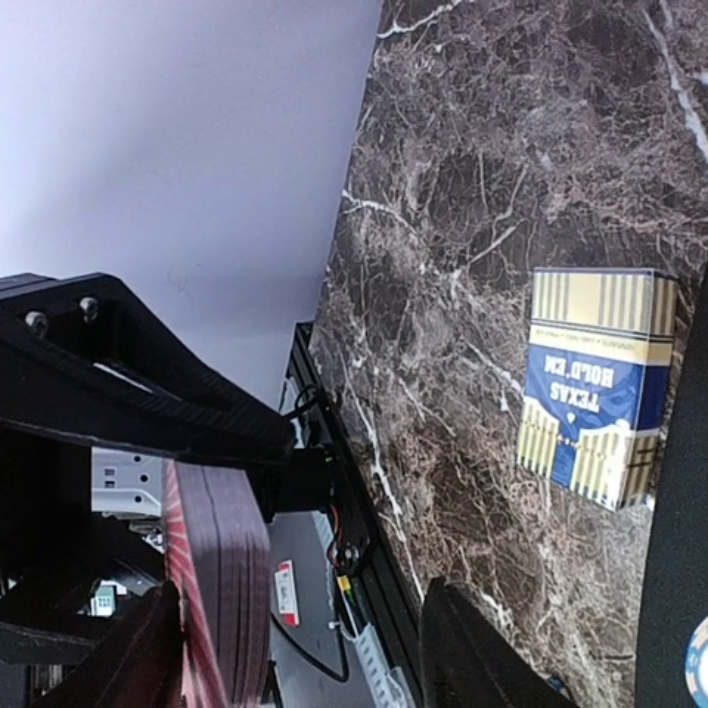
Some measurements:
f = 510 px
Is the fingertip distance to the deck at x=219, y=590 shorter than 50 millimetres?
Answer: Yep.
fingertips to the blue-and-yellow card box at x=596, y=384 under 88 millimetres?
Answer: Nope.
